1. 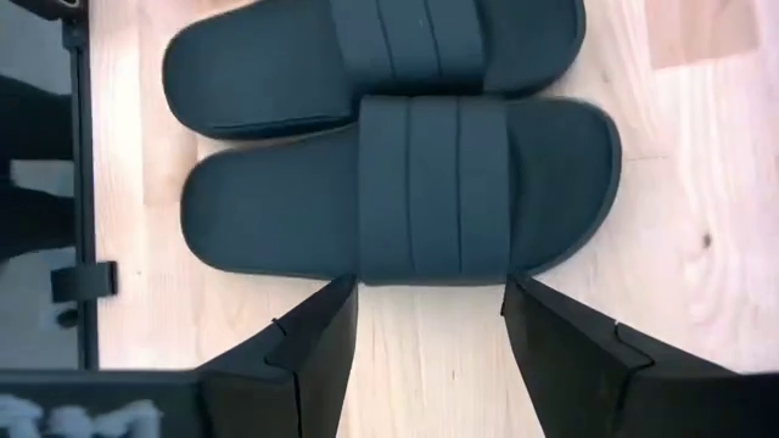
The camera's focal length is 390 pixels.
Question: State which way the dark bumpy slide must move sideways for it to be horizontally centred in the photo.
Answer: Right.

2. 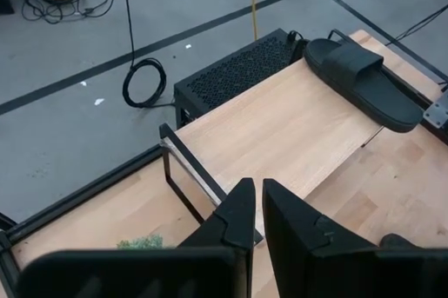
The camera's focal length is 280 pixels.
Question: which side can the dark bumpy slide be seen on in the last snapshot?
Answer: Right.

